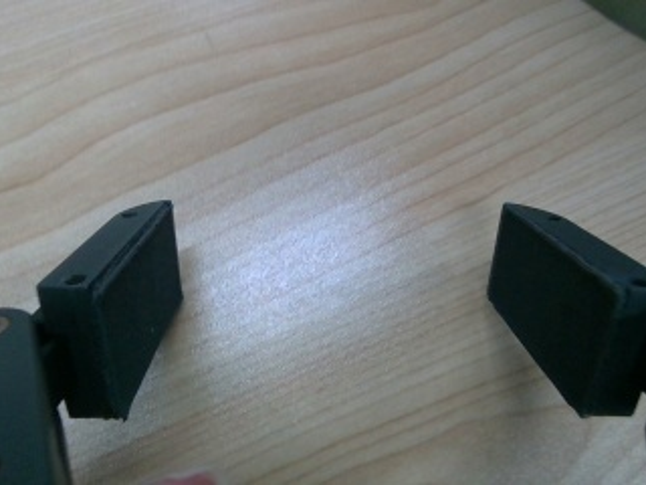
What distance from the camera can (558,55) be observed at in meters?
0.141

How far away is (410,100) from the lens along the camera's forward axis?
0.424 feet

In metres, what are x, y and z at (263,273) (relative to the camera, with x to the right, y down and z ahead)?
(-0.015, 0.008, 0.106)

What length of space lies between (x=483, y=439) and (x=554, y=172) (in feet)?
0.244

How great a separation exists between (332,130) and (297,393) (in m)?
0.070

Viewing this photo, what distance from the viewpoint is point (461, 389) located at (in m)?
0.100

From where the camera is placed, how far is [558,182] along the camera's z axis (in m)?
0.123

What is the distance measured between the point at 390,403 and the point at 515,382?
30 mm

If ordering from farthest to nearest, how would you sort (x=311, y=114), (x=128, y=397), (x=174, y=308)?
(x=311, y=114) → (x=174, y=308) → (x=128, y=397)

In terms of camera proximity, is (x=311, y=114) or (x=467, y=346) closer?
(x=467, y=346)

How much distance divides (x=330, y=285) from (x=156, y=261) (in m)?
0.042

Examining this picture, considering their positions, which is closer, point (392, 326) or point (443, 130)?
point (392, 326)

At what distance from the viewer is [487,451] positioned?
9.5 cm

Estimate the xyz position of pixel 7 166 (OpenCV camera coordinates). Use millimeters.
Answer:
(-83, -20, 111)

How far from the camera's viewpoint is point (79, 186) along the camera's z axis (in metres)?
0.110

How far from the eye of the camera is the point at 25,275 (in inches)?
3.96

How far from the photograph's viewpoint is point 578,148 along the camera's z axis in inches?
5.03

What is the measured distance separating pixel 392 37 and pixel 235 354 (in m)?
0.107

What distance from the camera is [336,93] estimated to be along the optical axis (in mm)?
128

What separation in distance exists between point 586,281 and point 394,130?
6.9 cm

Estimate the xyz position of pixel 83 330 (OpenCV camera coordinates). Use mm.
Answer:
(-36, 13, 64)

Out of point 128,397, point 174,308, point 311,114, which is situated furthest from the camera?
point 311,114

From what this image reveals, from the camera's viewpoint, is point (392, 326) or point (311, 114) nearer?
point (392, 326)
